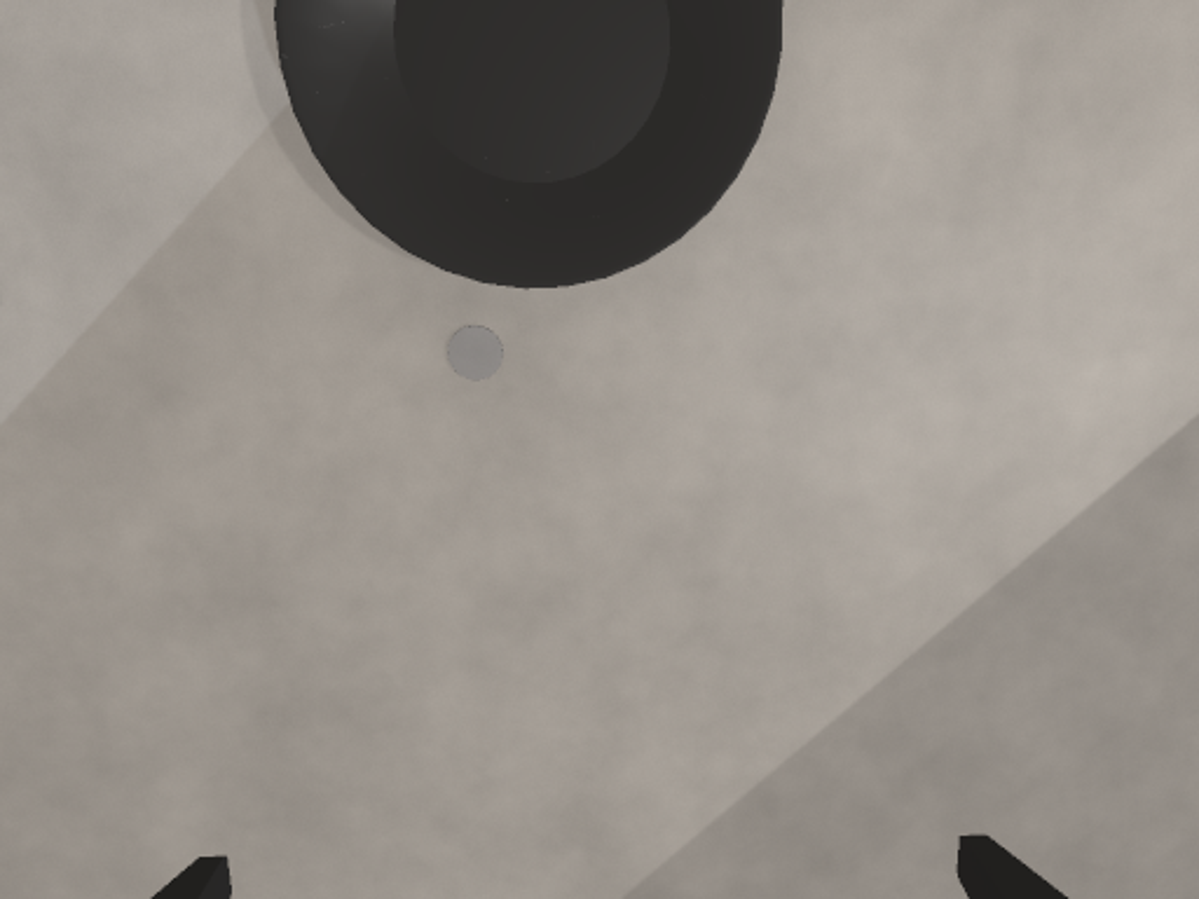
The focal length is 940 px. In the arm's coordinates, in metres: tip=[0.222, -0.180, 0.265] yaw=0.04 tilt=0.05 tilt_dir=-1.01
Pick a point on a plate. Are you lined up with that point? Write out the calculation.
Plate: at (530, 122)
Where the gripper would land: (570, 412)
Offset right in the picture ≈ -0.014 m
Offset up in the picture ≈ 0.121 m
Picture right, in the arm's axes = (cos(yaw), sin(yaw)) = (cos(0.04), sin(0.04)) = (0.999, 0.040)
Picture up, in the arm's axes = (-sin(yaw), cos(yaw)) = (-0.040, 0.999)
Move = offset right × picture right + offset up × picture up = -0.014 × (0.999, 0.040) + 0.121 × (-0.040, 0.999) = (-0.019, 0.120) m
Goal = tip + move = (0.222, -0.180) + (-0.019, 0.120) = (0.203, -0.060) m
Distance to move = √((-0.019)² + 0.120²) = 0.121 m
Lined up (within 0.02 m)? 0.121 ≥ 0.02, so no
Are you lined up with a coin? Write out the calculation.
Coin: at (476, 352)
Where the gripper would land: (570, 412)
Offset right in the picture ≈ -0.040 m
Offset up in the picture ≈ 0.028 m
Picture right, in the arm's axes = (cos(yaw), sin(yaw)) = (cos(0.04), sin(0.04)) = (0.999, 0.040)
Picture up, in the arm's axes = (-sin(yaw), cos(yaw)) = (-0.040, 0.999)
Move = offset right × picture right + offset up × picture up = -0.040 × (0.999, 0.040) + 0.028 × (-0.040, 0.999) = (-0.041, 0.026) m
Goal = tip + move = (0.222, -0.180) + (-0.041, 0.026) = (0.181, -0.154) m
Distance to move = √((-0.041)² + 0.026²) = 0.049 m
Lined up (within 0.02 m)? 0.049 ≥ 0.02, so no
